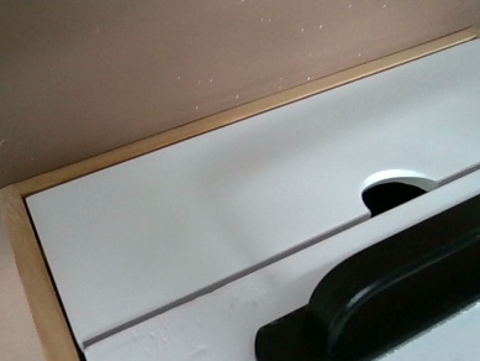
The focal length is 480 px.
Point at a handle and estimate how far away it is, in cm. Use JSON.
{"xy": [427, 281], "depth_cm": 17.3}
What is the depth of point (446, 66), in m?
0.318
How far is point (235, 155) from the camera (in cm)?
26.8
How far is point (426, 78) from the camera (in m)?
0.310
